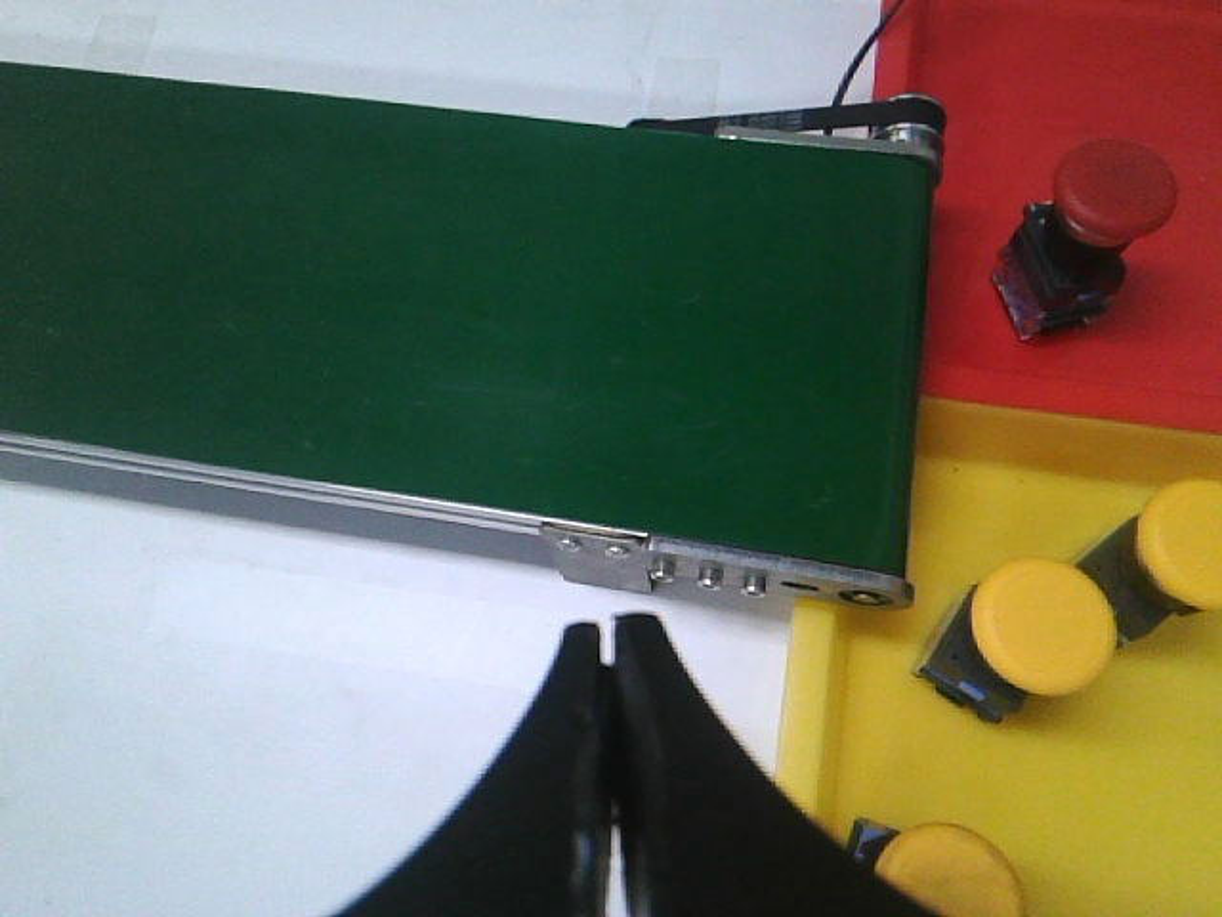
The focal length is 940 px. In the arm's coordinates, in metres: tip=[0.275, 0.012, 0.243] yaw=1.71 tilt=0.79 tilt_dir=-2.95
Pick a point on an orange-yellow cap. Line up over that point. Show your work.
Orange-yellow cap: pixel (940, 864)
Where the gripper would land: (665, 810)
Offset right in the image ~ 0.071 m
Offset up in the image ~ -0.017 m
Image right, in the arm's axes = (cos(yaw), sin(yaw)) = (cos(1.71), sin(1.71)) = (-0.139, 0.990)
Image up, in the arm's axes = (-sin(yaw), cos(yaw)) = (-0.990, -0.139)
Move = offset right * image right + offset up * image up = 0.071 * (-0.139, 0.990) + (-0.017) * (-0.990, -0.139) = (0.007, 0.073) m
Target = tip + move = (0.275, 0.012) + (0.007, 0.073) = (0.282, 0.085) m
Distance to move = sqrt(0.007**2 + 0.073**2) = 0.073 m
Lined up to begin with (within 0.02 m)? 0.073 >= 0.02, so no
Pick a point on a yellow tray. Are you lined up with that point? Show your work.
Yellow tray: pixel (1096, 784)
Where the gripper would land: (665, 810)
Offset right in the image ~ 0.143 m
Offset up in the image ~ 0.007 m
Image right, in the arm's axes = (cos(yaw), sin(yaw)) = (cos(1.71), sin(1.71)) = (-0.139, 0.990)
Image up, in the arm's axes = (-sin(yaw), cos(yaw)) = (-0.990, -0.139)
Move = offset right * image right + offset up * image up = 0.143 * (-0.139, 0.990) + 0.007 * (-0.990, -0.139) = (-0.027, 0.141) m
Target = tip + move = (0.275, 0.012) + (-0.027, 0.141) = (0.248, 0.153) m
Distance to move = sqrt((-0.027)**2 + 0.141**2) = 0.144 m
Lined up (within 0.02 m)? 0.144 >= 0.02, so no
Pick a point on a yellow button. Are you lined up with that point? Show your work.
Yellow button: pixel (1041, 616)
Where the gripper would land: (665, 810)
Offset right in the image ~ 0.107 m
Offset up in the image ~ 0.045 m
Image right, in the arm's axes = (cos(yaw), sin(yaw)) = (cos(1.71), sin(1.71)) = (-0.139, 0.990)
Image up, in the arm's axes = (-sin(yaw), cos(yaw)) = (-0.990, -0.139)
Move = offset right * image right + offset up * image up = 0.107 * (-0.139, 0.990) + 0.045 * (-0.990, -0.139) = (-0.059, 0.100) m
Target = tip + move = (0.275, 0.012) + (-0.059, 0.100) = (0.216, 0.112) m
Distance to move = sqrt((-0.059)**2 + 0.100**2) = 0.116 m
Lined up (within 0.02 m)? 0.116 >= 0.02, so no
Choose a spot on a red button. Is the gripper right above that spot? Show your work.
Red button: pixel (1114, 186)
Where the gripper would land: (665, 810)
Offset right in the image ~ 0.156 m
Offset up in the image ~ 0.185 m
Image right, in the arm's axes = (cos(yaw), sin(yaw)) = (cos(1.71), sin(1.71)) = (-0.139, 0.990)
Image up, in the arm's axes = (-sin(yaw), cos(yaw)) = (-0.990, -0.139)
Move = offset right * image right + offset up * image up = 0.156 * (-0.139, 0.990) + 0.185 * (-0.990, -0.139) = (-0.205, 0.129) m
Target = tip + move = (0.275, 0.012) + (-0.205, 0.129) = (0.070, 0.141) m
Distance to move = sqrt((-0.205)**2 + 0.129**2) = 0.242 m
Lined up (within 0.02 m)? 0.242 >= 0.02, so no
